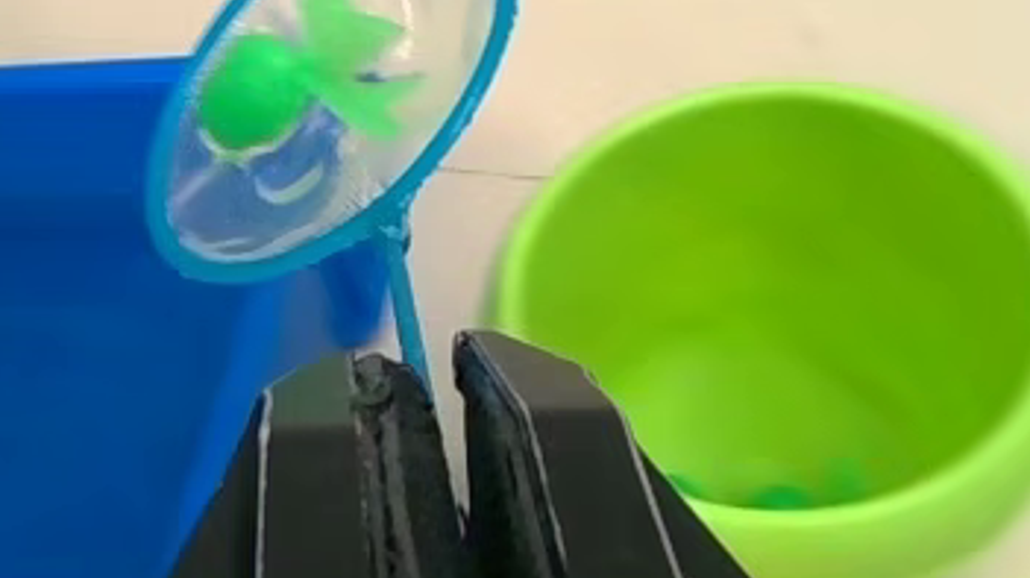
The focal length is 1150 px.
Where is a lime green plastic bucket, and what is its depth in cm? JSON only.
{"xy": [826, 300], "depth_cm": 27.5}
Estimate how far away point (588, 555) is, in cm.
6.5
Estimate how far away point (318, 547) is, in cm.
6.5
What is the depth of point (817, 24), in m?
0.370
